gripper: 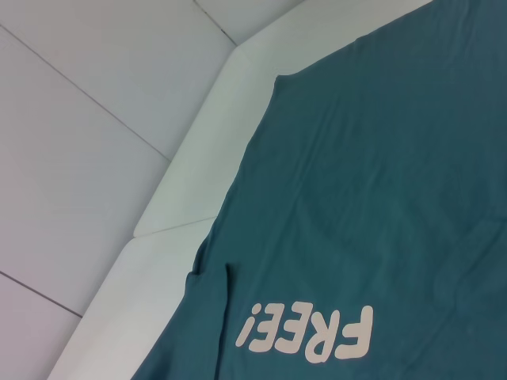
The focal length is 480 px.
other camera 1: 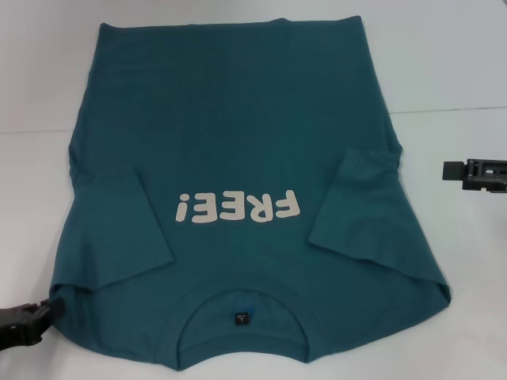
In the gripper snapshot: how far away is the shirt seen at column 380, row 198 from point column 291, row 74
18.3in
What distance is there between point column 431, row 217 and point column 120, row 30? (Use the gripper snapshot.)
35.9in
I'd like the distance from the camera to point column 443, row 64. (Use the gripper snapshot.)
22.2in
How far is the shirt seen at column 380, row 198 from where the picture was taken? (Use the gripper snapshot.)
19.6in
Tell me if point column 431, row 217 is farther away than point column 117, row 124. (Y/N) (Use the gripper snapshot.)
N
